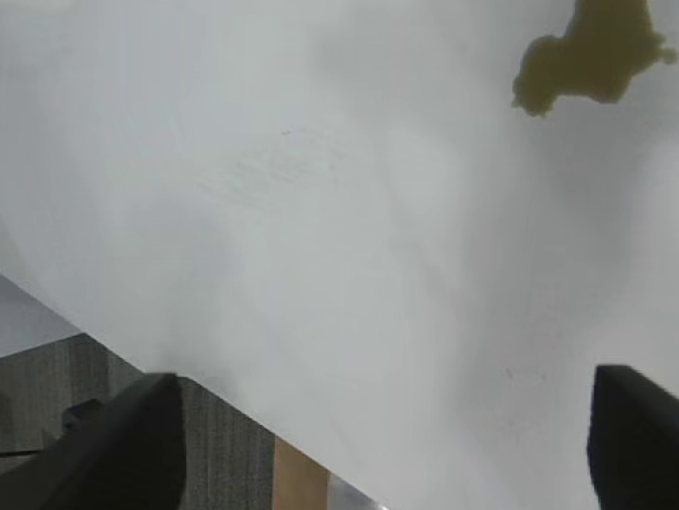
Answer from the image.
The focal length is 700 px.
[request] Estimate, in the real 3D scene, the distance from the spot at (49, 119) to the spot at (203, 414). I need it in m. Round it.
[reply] 1.50 m.
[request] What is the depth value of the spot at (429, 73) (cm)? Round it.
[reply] 35 cm.
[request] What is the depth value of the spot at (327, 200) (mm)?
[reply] 413 mm.
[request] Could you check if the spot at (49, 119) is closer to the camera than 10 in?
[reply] No.
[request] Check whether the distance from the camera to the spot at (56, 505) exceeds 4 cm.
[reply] Yes.
